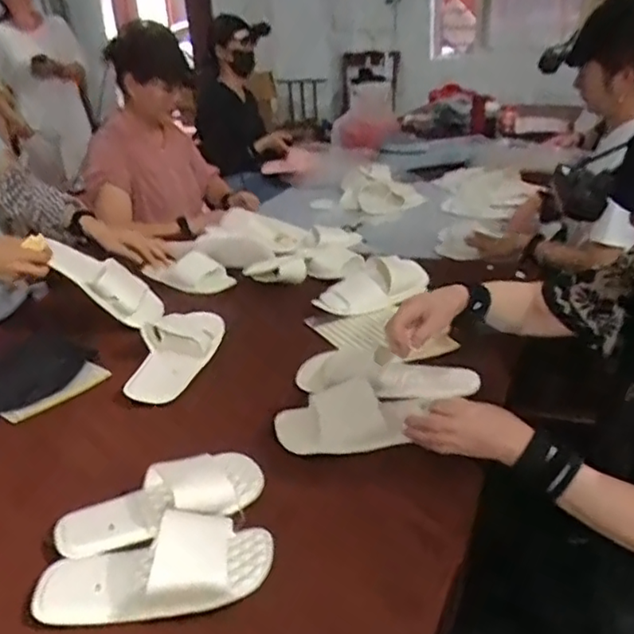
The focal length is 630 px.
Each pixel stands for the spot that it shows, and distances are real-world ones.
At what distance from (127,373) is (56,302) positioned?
0.856ft

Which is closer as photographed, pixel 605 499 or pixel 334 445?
pixel 605 499

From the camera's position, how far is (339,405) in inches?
32.60

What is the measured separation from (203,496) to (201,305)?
0.56 m

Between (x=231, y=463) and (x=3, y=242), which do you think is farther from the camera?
(x=3, y=242)

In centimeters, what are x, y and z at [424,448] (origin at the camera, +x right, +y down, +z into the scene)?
(13.9, 17.0, 81.8)

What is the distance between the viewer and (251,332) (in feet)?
3.74

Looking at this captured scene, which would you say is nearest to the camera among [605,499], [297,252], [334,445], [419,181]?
[605,499]

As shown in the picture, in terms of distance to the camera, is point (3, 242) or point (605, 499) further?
point (3, 242)

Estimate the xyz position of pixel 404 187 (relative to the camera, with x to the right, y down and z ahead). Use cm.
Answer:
(32.8, -48.6, 236.1)

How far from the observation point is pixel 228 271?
1365 millimetres

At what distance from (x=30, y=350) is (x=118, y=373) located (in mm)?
198

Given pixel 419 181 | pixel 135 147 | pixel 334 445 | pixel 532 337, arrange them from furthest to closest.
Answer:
pixel 419 181
pixel 135 147
pixel 532 337
pixel 334 445

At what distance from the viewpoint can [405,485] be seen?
0.79 m

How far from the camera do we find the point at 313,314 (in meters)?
1.18

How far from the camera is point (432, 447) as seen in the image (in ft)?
2.67

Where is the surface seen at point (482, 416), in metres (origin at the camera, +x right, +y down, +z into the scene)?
(0.209, 0.126, 0.795)

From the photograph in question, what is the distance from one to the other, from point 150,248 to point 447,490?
855mm

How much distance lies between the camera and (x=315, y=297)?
121.0cm

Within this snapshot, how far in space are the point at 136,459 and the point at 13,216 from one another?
29.04 inches

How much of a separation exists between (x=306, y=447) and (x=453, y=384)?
0.26 m

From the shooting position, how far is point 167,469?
29.12 inches

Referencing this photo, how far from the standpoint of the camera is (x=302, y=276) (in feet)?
4.21
